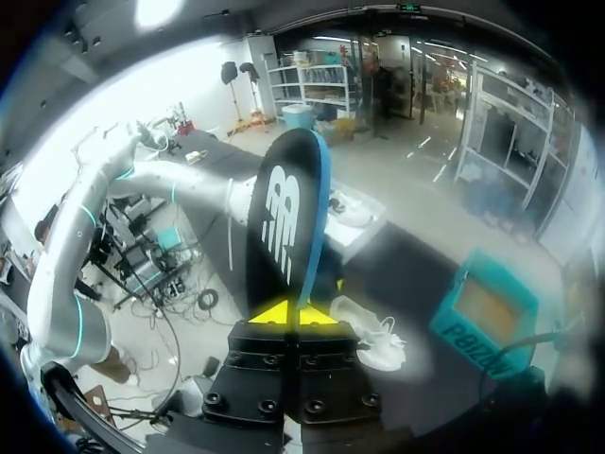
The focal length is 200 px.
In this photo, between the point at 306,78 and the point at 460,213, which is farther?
the point at 306,78

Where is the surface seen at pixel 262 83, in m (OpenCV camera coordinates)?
(-0.835, -3.596, 3.931)

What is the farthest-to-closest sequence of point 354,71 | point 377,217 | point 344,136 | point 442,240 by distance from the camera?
point 344,136, point 354,71, point 442,240, point 377,217

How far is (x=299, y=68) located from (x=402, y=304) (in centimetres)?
429.3

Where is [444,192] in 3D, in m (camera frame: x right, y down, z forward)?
(1.931, -0.478, 2.037)

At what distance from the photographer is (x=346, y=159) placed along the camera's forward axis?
2803 mm

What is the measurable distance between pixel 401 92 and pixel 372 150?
2.977m

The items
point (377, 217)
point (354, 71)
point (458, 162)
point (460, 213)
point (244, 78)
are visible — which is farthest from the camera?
point (244, 78)

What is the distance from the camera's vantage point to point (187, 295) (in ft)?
5.062

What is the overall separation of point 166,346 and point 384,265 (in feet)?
5.666

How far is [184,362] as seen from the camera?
110.7cm

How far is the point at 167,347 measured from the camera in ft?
3.909

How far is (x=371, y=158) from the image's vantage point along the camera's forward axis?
2764mm

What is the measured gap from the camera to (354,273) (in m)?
0.674

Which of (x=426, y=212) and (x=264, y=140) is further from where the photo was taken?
(x=264, y=140)

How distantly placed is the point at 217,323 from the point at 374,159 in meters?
2.893

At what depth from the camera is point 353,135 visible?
10.452 feet

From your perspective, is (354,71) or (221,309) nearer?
(221,309)

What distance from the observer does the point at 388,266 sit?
0.669 meters

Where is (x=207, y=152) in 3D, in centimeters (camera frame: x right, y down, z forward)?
(-90.8, -78.4, 180.0)

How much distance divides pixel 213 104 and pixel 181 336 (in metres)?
4.409

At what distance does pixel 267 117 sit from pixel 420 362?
17.917 ft

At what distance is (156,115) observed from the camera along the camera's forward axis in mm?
1590
